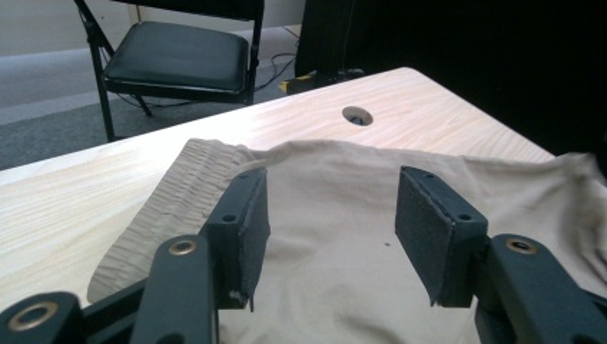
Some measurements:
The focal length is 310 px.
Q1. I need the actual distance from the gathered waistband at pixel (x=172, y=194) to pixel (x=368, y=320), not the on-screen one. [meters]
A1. 0.199 meters

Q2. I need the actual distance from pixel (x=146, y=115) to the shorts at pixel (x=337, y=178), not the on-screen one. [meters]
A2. 1.225 meters

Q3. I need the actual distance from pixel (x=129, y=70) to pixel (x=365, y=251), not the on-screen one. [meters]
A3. 0.841 meters

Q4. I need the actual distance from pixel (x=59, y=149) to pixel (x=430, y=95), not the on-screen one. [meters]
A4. 1.260 meters

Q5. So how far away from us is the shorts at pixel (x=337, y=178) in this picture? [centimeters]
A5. 37.6 centimeters

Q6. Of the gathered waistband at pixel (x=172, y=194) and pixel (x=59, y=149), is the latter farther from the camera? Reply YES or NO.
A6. YES

